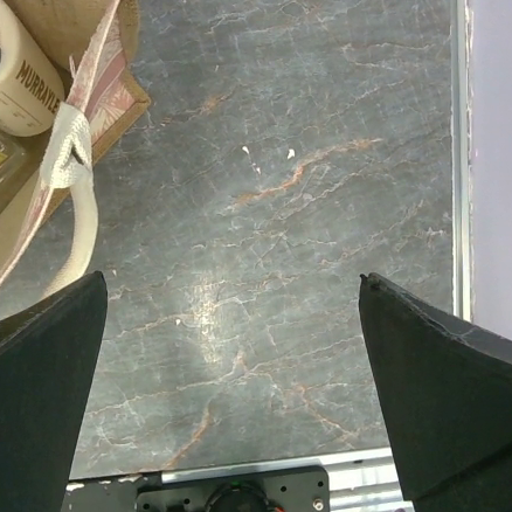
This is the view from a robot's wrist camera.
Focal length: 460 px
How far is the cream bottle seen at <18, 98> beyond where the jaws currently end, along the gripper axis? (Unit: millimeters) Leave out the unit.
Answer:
183
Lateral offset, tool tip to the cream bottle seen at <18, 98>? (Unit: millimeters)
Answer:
left 144
